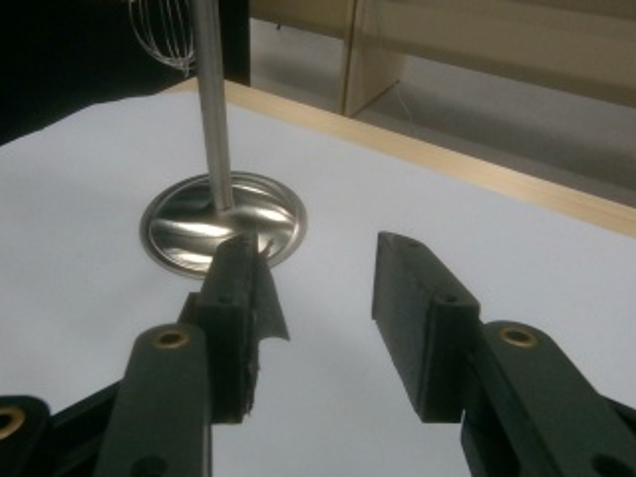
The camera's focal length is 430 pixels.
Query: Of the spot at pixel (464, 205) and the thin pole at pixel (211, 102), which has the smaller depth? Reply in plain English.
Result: Of the spot at pixel (464, 205) and the thin pole at pixel (211, 102), nearest the camera position is the thin pole at pixel (211, 102).
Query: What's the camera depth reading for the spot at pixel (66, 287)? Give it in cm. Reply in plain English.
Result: The camera sees the spot at pixel (66, 287) at a depth of 30.8 cm.
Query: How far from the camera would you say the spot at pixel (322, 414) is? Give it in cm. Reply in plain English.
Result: The distance from the camera to the spot at pixel (322, 414) comes out to 26.0 cm.
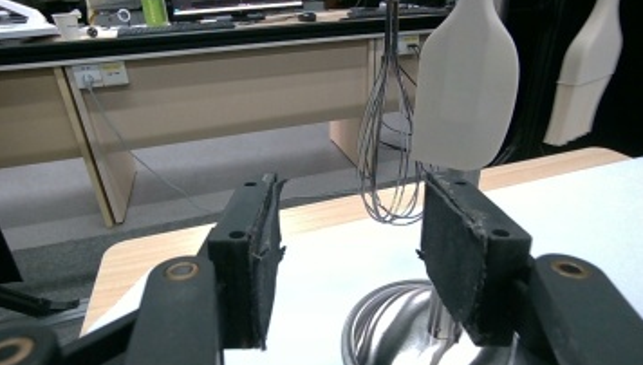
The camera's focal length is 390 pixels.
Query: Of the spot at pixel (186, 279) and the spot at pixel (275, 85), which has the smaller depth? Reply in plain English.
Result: Of the spot at pixel (186, 279) and the spot at pixel (275, 85), nearest the camera position is the spot at pixel (186, 279).
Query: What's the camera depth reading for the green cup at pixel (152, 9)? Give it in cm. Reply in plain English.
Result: The camera sees the green cup at pixel (152, 9) at a depth of 175.4 cm.
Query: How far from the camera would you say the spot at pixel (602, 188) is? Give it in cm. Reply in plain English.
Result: The distance from the camera to the spot at pixel (602, 188) comes out to 52.0 cm.
